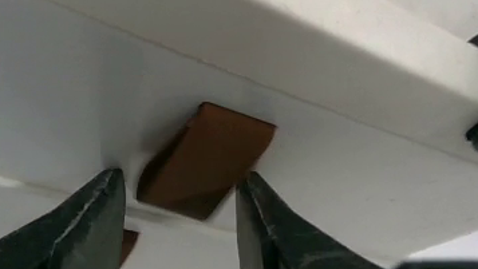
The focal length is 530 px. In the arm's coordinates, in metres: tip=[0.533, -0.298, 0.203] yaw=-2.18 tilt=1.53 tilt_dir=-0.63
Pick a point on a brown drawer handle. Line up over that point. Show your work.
Brown drawer handle: pixel (205, 161)
Spot straight below the gripper: (178, 182)
Gap right in the picture ≈ -0.003 m
Gap up in the picture ≈ -0.006 m (as if seen from straight overhead; perspective puts the point's pixel above the landing spot)
Picture right, in the arm's axes = (cos(yaw), sin(yaw)) = (cos(-2.18), sin(-2.18)) = (-0.572, -0.820)
Picture up, in the arm's axes = (-sin(yaw), cos(yaw)) = (0.820, -0.572)
Move = gap right × picture right + gap up × picture up = -0.003 × (-0.572, -0.820) + (-0.006) × (0.820, -0.572) = (-0.003, 0.006) m
New position = tip + move = (0.533, -0.298) + (-0.003, 0.006) = (0.530, -0.292) m
Length of the move = √((-0.003)² + 0.006²) = 0.007 m
Already lined up (within 0.02 m)? 0.007 < 0.02, so yes
